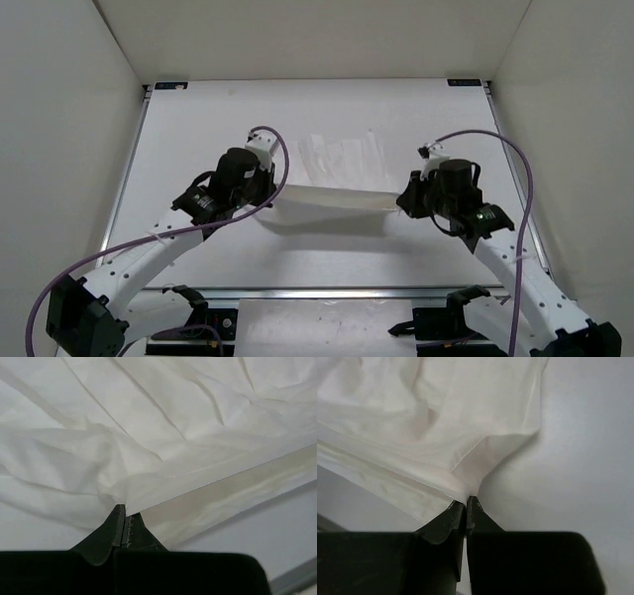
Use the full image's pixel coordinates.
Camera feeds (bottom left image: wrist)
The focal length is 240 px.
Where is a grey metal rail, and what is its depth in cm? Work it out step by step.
Pixel: (304, 577)
Endpoints: (300, 565), (311, 586)
Size in pixels = sqrt((311 - 300)^2 + (586 - 565)^2) = 24 px
Real size ≈ 3.3 cm
Distance = focal length * real size / size in pixels = 240 * 3.3 / 24 = 33.0 cm
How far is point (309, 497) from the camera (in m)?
0.340
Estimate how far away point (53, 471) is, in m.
0.297
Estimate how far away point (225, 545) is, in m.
0.322
